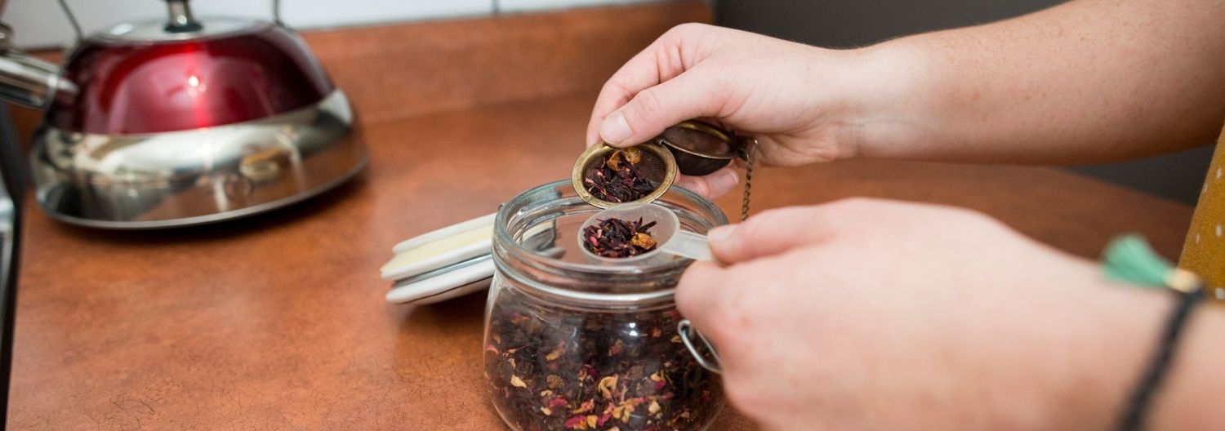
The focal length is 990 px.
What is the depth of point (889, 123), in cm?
54.3
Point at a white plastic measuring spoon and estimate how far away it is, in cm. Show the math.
Pixel: (658, 233)
Endpoints: (590, 217), (710, 245)
Span in the image = sqrt((710 - 590)**2 + (245 - 217)**2) = 123 px
True span ~ 5.3 cm
Distance = focal length * true span / span in the image = 990 * 5.3 / 123 = 42.7 cm
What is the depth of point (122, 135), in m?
0.588
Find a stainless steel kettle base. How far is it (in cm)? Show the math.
Pixel: (195, 169)
Endpoints: (38, 188), (364, 147)
Span in the image = sqrt((364 - 38)**2 + (188 - 147)**2) = 329 px
True span ~ 19.8 cm
Distance = focal length * true span / span in the image = 990 * 19.8 / 329 = 59.6 cm
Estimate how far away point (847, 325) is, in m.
0.316
